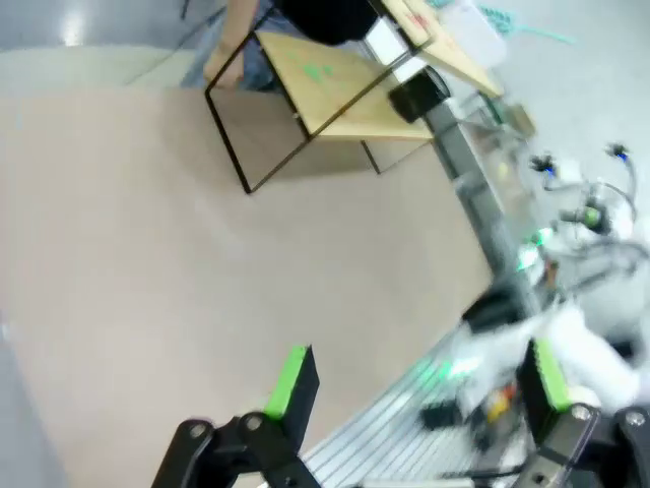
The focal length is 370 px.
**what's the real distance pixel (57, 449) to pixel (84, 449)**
Roughly 1.4 in

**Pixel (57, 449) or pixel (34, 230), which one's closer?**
Pixel (57, 449)

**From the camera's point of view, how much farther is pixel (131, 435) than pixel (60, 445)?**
Roughly 3.4 in

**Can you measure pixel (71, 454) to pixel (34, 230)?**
Roughly 10.6 in

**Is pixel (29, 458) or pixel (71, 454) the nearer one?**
Pixel (29, 458)

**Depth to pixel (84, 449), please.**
Roughly 11.9 in

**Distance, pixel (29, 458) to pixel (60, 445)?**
Roughly 1.7 in

